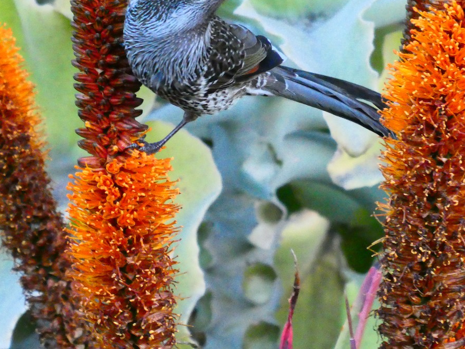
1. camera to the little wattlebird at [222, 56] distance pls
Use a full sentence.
The distance between the lens and the little wattlebird at [222, 56] is 86 cm.
